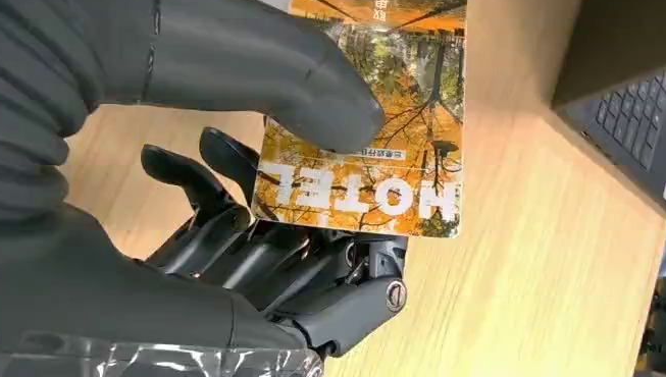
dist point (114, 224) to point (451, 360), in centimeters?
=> Around 22 centimeters
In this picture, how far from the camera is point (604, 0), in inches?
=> Around 12 inches
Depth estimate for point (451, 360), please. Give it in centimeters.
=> Around 28 centimeters
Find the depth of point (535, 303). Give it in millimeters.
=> Around 338 millimeters
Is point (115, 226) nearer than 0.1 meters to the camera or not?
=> No
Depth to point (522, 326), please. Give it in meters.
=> Around 0.33 meters
